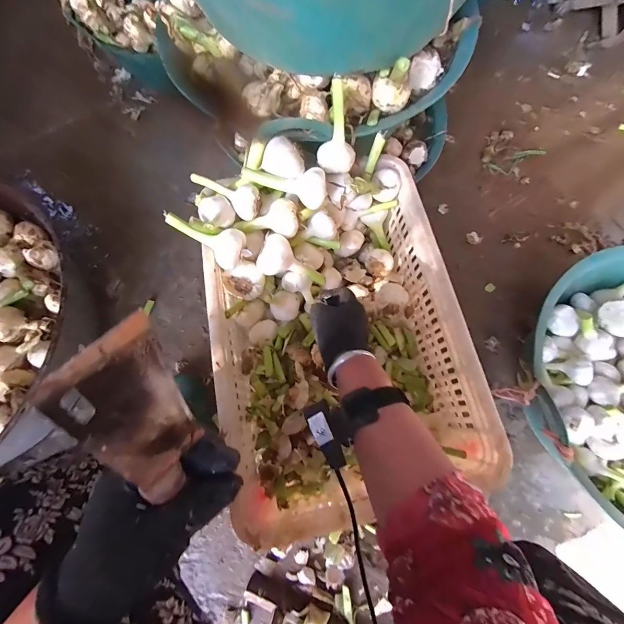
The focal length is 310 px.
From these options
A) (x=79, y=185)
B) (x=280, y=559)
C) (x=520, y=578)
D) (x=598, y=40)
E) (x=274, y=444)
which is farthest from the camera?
(x=598, y=40)

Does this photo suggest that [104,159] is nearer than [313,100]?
No

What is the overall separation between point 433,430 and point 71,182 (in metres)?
1.142

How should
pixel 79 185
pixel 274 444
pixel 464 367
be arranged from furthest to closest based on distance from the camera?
pixel 79 185, pixel 274 444, pixel 464 367

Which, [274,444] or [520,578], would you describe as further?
[274,444]

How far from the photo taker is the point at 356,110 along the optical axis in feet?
1.629

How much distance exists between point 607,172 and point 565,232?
13.28 inches

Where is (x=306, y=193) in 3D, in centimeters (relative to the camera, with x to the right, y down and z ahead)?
(-0.8, -17.4, 45.9)

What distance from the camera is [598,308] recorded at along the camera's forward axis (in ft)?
2.123

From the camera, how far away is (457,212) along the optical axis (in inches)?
33.80

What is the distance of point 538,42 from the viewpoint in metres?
1.056

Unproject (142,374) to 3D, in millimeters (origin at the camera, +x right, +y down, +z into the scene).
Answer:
(-77, 29, 143)

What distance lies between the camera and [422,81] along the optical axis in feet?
1.694

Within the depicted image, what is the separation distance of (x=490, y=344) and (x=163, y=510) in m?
0.758

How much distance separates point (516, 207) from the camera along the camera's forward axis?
86.8cm

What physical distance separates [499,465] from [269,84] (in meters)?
0.639

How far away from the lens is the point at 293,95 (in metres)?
0.514

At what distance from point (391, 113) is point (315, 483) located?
1.959ft

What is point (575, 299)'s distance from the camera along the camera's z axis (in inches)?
28.09

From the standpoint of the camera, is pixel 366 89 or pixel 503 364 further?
pixel 503 364

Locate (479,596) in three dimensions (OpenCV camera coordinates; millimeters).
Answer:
(100, 169, 185)

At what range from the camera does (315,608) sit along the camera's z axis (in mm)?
575

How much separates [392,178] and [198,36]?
0.382 metres
